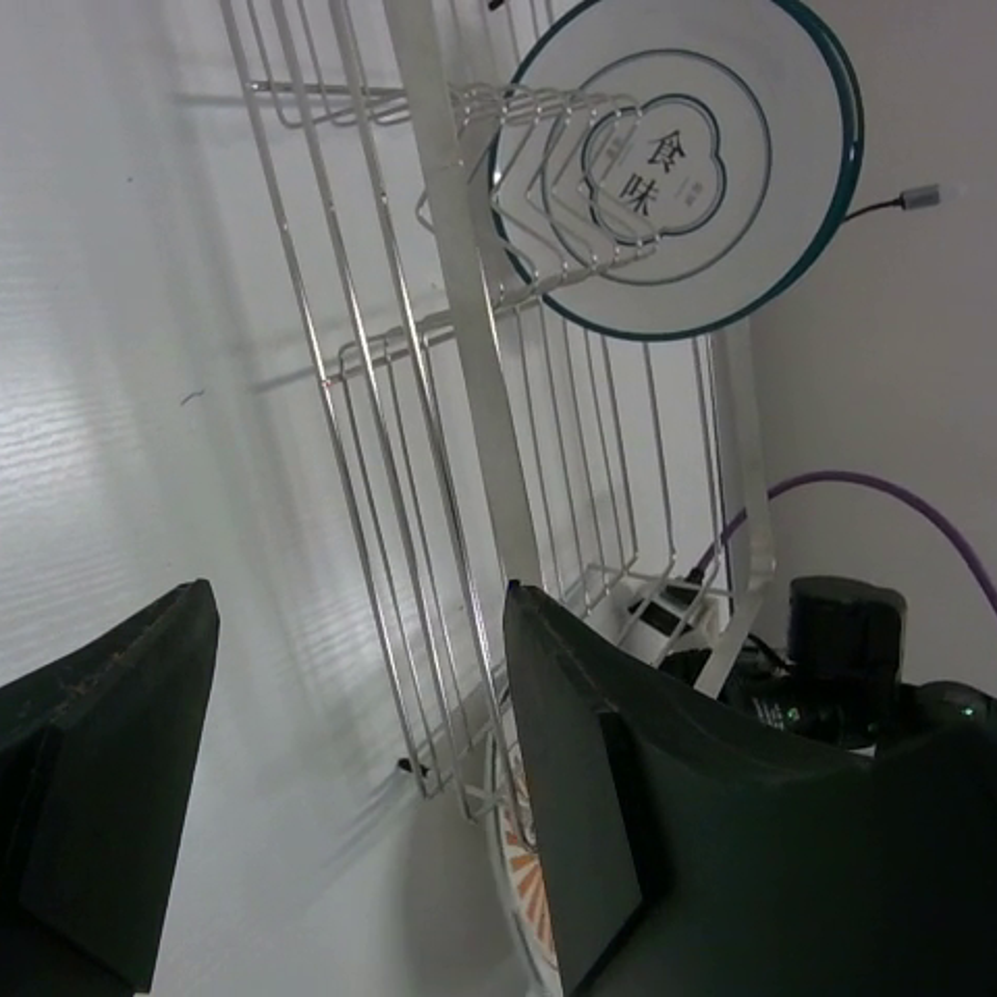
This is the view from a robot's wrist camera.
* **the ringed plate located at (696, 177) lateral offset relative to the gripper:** right: 17 centimetres
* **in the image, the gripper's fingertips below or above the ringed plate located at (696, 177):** below
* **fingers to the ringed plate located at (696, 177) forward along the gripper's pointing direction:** 32 centimetres
